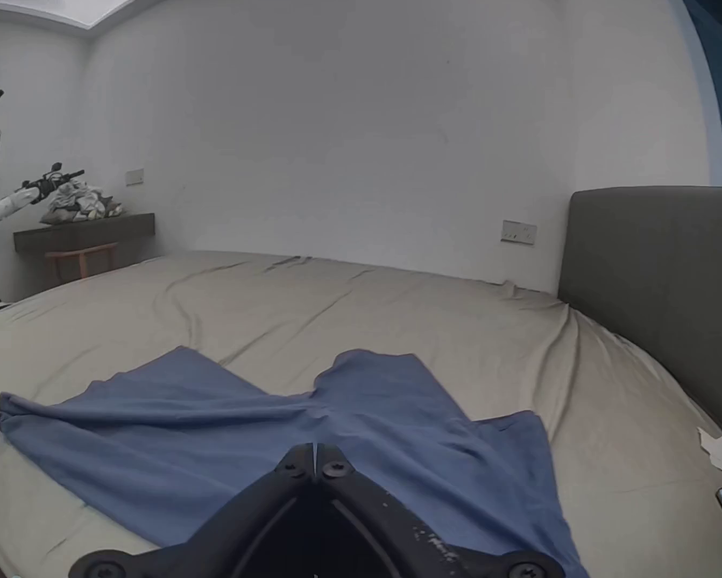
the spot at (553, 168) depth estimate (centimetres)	120.5
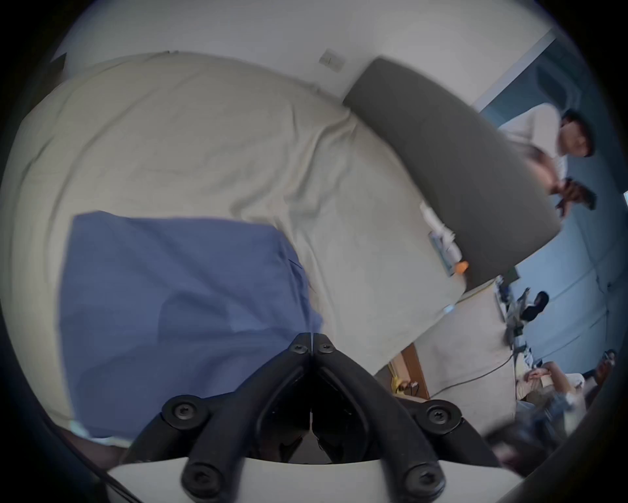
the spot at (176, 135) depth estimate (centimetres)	19.7
